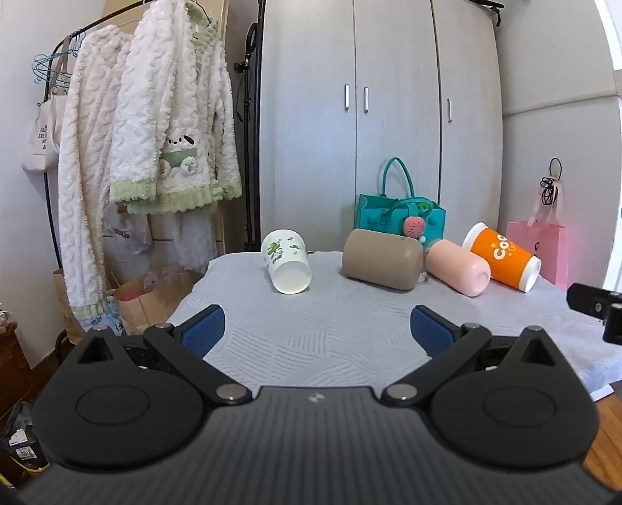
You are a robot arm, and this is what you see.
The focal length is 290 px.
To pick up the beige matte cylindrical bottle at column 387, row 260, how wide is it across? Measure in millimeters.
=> Around 72 mm
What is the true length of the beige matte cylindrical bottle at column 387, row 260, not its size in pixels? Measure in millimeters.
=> Around 116 mm
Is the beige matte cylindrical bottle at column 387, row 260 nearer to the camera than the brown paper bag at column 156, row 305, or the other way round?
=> The beige matte cylindrical bottle
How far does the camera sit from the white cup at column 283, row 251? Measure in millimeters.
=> Around 384 mm
